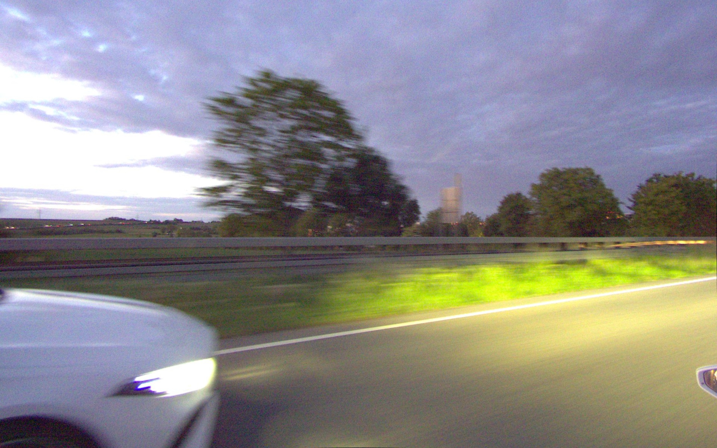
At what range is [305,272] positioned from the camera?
26.5 ft

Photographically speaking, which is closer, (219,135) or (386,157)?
(219,135)

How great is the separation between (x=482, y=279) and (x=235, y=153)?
19618 millimetres

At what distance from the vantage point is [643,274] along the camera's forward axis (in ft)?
37.0

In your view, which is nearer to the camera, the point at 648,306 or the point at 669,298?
the point at 648,306

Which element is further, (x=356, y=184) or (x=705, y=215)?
(x=705, y=215)

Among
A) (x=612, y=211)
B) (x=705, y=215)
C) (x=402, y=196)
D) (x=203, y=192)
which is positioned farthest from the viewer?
(x=705, y=215)

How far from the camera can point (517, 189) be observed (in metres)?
56.2

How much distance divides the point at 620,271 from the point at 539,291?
485cm

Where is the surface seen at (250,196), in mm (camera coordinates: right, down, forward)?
(-6071, -1611, 20099)

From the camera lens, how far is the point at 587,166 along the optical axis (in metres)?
48.6

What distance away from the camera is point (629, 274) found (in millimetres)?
10825

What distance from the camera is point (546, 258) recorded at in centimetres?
1281

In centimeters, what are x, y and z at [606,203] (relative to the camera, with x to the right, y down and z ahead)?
(2964, -269, 4449)

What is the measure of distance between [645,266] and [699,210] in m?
53.0

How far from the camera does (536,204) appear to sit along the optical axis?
50.2 m

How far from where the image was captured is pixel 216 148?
70.1ft

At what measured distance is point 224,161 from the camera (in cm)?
2269

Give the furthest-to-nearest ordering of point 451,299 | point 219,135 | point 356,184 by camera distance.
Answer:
point 356,184, point 219,135, point 451,299

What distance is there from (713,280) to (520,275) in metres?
6.64

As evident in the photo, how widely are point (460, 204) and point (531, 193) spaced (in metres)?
32.8

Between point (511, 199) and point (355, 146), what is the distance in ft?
137

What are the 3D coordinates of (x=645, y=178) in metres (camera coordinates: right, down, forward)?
(38.80, -6.30, 50.23)
